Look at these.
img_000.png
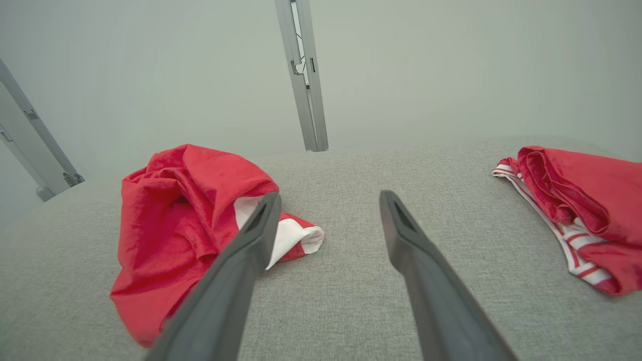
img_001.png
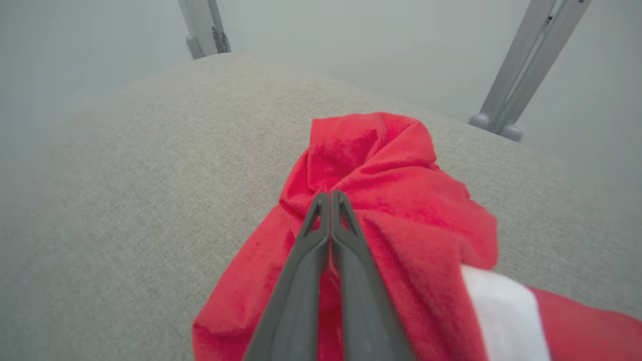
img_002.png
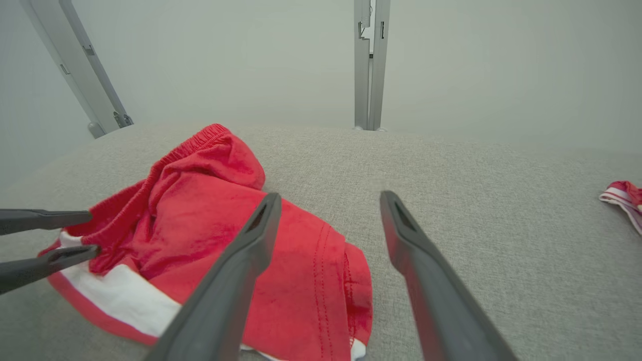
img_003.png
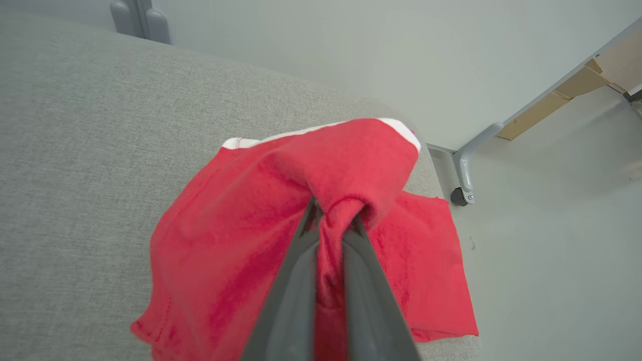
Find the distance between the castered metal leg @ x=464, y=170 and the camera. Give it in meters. Approximately 0.822 meters.
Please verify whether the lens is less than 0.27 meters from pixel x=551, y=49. No.
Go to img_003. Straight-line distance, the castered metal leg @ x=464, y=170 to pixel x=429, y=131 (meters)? Approximately 0.179 meters.
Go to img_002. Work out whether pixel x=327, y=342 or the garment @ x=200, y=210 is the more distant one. The garment @ x=200, y=210.
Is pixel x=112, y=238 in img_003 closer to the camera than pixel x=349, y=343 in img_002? No.
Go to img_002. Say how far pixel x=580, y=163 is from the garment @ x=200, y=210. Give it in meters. Approximately 0.449 meters.
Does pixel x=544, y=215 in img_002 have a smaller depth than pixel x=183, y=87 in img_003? Yes.
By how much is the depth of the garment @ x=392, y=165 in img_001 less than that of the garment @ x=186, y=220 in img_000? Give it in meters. 0.121 meters.
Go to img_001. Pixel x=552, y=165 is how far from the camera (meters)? Approximately 0.254 meters.
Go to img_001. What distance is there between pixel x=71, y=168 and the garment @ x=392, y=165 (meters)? Approximately 0.343 meters.
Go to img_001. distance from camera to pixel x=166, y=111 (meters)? Approximately 0.326 meters.
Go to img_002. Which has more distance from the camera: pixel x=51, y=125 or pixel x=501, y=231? Pixel x=51, y=125.
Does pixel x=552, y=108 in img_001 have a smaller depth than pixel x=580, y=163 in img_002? No.
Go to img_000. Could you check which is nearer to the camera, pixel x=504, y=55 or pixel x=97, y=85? Pixel x=504, y=55.
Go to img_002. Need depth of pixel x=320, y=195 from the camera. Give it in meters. Approximately 0.275 meters.
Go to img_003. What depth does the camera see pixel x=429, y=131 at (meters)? Approximately 0.812 meters.
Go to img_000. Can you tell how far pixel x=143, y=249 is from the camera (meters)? Approximately 0.222 meters.
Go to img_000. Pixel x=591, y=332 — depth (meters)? Approximately 0.157 meters.
